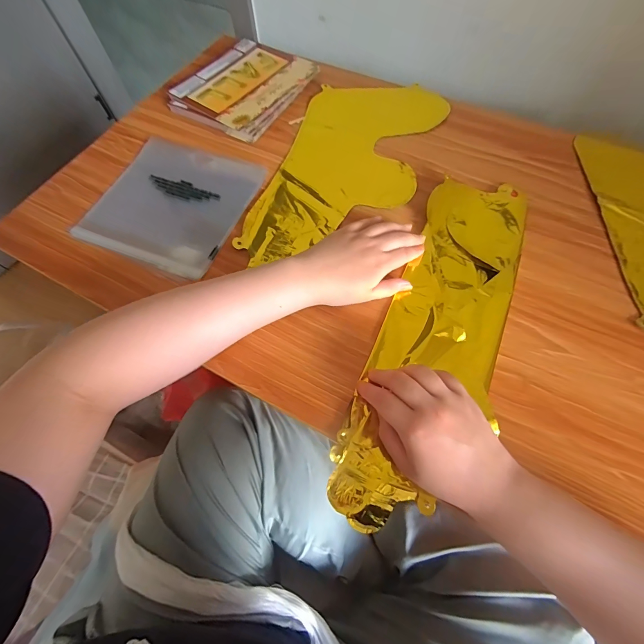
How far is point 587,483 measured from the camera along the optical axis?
0.29 metres

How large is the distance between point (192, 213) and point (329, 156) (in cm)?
21.6

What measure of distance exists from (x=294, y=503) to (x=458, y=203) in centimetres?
46.2

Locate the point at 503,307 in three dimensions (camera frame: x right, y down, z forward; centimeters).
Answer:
(20.5, -1.7, 36.4)

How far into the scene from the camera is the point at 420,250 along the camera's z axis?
1.285 ft

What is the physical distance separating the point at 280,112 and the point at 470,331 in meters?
0.44

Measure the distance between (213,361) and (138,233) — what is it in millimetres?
231

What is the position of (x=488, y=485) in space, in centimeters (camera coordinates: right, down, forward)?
(13.2, 13.0, 25.7)

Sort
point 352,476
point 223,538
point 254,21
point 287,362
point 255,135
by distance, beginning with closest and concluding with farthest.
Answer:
point 352,476, point 287,362, point 223,538, point 255,135, point 254,21

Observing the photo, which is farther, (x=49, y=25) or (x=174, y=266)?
(x=49, y=25)

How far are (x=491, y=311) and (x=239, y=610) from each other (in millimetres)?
467

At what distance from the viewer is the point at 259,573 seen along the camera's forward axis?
1.446 feet

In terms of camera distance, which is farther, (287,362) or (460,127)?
(460,127)

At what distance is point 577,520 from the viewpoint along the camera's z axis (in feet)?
0.79

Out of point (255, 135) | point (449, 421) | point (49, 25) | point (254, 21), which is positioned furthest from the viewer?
point (49, 25)

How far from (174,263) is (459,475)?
42.8 cm

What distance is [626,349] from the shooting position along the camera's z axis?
34.5cm

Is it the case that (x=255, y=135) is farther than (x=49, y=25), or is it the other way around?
(x=49, y=25)

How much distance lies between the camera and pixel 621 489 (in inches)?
11.45

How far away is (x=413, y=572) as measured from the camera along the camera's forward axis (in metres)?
0.43

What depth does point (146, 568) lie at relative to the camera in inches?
15.96

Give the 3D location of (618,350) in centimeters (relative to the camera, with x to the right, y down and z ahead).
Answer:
(31.6, 3.0, 34.5)

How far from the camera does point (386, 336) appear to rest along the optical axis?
0.36 m
